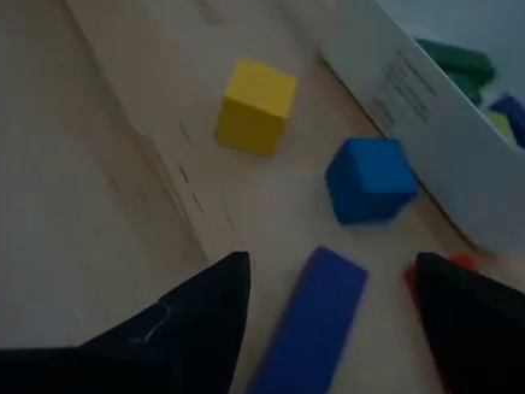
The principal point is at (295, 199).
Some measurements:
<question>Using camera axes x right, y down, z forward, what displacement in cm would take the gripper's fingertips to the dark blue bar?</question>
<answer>(-0.5, 2.5, 3.3)</answer>
